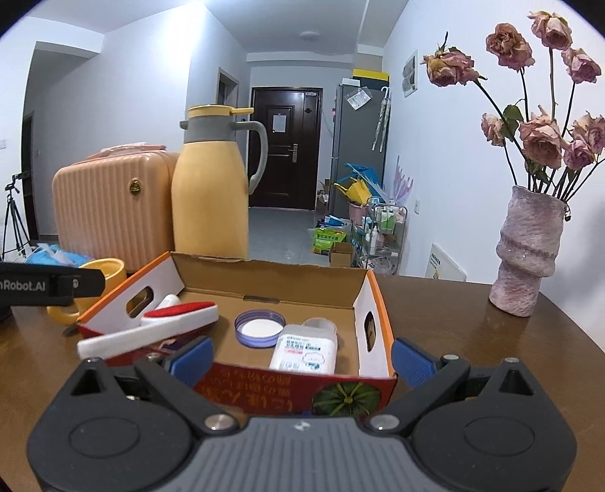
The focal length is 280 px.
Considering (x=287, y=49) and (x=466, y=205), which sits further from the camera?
(x=287, y=49)

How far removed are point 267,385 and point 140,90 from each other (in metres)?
3.128

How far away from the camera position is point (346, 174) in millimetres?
2715

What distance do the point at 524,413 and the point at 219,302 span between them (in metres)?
0.425

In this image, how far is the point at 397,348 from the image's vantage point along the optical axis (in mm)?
126

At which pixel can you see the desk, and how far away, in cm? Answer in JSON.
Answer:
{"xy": [472, 333], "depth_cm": 38.2}

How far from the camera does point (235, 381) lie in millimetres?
219

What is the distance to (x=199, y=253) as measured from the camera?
0.448 meters

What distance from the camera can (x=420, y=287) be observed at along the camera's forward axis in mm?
526

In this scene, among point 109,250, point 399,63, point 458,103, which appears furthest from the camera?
point 399,63

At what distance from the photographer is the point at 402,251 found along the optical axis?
1.960 metres

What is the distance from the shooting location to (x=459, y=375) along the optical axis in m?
0.074

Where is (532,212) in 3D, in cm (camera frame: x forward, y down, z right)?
(35.6, -10.4, 39.5)

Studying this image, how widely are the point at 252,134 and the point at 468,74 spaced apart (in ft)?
14.943

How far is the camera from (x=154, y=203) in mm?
418

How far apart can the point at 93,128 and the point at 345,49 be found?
137.11 inches

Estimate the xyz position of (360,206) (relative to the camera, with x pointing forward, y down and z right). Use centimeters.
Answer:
(247.7, -61.2, 51.4)

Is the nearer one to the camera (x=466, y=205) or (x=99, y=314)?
(x=99, y=314)
